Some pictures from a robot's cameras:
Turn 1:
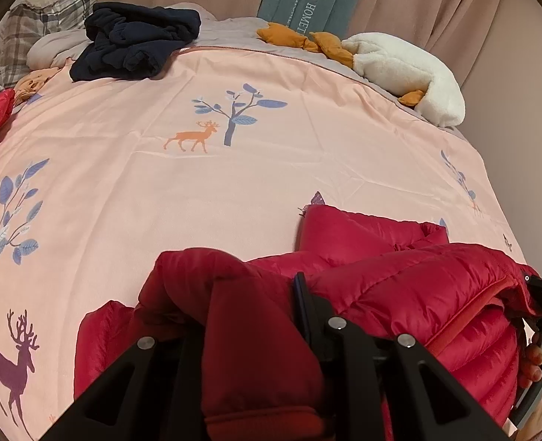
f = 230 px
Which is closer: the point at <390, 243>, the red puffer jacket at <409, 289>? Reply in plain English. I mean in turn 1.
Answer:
The red puffer jacket at <409, 289> is closer.
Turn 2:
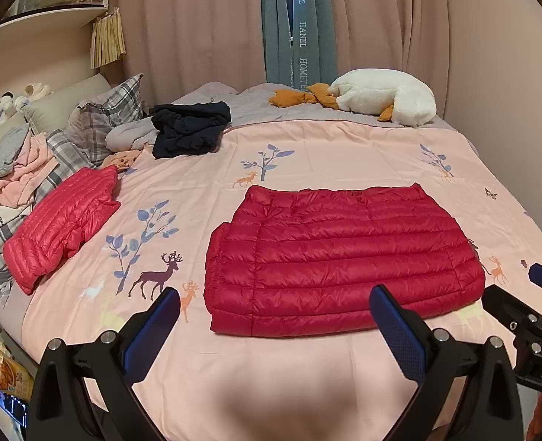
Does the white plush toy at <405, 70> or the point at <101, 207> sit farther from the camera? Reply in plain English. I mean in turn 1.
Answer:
The white plush toy at <405, 70> is farther.
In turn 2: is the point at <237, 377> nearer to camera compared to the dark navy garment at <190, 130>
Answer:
Yep.
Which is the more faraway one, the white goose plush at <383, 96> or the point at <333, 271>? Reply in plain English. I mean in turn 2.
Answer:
My answer is the white goose plush at <383, 96>.
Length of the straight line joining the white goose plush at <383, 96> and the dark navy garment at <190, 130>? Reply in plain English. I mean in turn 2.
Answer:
Around 76.0 cm, point to point.
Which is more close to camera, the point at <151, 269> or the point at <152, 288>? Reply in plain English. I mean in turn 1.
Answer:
That's the point at <152, 288>.
